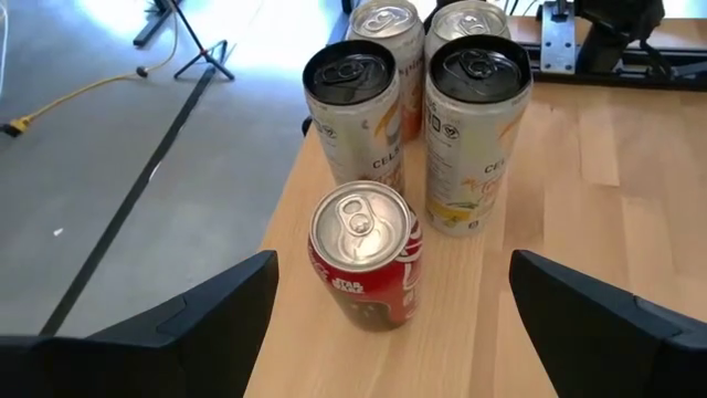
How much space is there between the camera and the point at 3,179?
186.7 centimetres

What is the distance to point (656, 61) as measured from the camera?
53.8cm

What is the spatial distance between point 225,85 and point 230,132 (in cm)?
37.4

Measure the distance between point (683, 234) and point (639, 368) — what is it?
19.61 inches

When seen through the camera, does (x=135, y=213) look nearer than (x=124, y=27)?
Yes

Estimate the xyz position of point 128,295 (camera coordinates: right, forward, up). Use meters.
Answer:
(-0.915, 1.421, -0.372)

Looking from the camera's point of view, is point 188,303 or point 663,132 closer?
point 188,303

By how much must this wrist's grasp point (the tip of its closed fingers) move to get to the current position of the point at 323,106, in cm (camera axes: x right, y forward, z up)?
(-2.9, 8.9, 7.2)

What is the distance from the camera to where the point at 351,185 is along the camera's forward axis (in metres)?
0.20

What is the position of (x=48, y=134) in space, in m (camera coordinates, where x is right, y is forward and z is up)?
(-1.754, 2.009, 0.389)

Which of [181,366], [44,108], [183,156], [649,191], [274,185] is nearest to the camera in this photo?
[181,366]

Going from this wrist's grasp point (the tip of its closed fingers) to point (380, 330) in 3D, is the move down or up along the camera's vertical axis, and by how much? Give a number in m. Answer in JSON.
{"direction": "down", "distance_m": 0.075}

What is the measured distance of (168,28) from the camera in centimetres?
242.6

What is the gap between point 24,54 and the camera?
2.49 metres

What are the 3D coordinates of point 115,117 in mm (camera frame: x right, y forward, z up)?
(-1367, 2006, 482)

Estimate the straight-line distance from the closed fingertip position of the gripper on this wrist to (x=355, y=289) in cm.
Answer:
8.2

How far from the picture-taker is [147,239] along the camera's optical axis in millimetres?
1554

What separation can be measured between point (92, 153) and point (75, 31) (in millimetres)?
1340

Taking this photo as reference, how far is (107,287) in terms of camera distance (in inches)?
57.17

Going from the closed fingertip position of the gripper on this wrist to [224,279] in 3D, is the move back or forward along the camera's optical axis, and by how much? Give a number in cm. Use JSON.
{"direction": "back", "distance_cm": 2.6}

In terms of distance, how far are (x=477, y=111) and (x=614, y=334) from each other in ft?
0.45

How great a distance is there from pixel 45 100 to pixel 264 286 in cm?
289.2

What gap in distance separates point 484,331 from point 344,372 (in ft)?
0.68

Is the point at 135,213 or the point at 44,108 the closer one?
the point at 135,213

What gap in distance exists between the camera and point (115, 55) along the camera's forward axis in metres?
2.33

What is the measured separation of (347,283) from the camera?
18.4 centimetres

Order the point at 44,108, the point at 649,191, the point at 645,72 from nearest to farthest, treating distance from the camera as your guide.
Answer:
the point at 649,191 → the point at 645,72 → the point at 44,108
